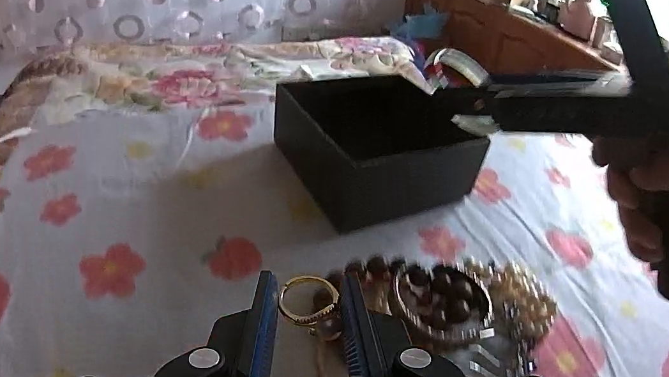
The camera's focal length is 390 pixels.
I'd like to know the width of the black box. Measure in m.
approx. 0.155 m
What's the range from the camera to the black box? Measure in m.
approx. 0.354 m
Estimate the distance that separates the flowered bedsheet at (120, 230) and the black box at (368, 144). Measure in m.
approx. 0.223 m
What distance is the flowered bedsheet at (120, 230) from the camera at? Measure in m.
approx. 0.245 m
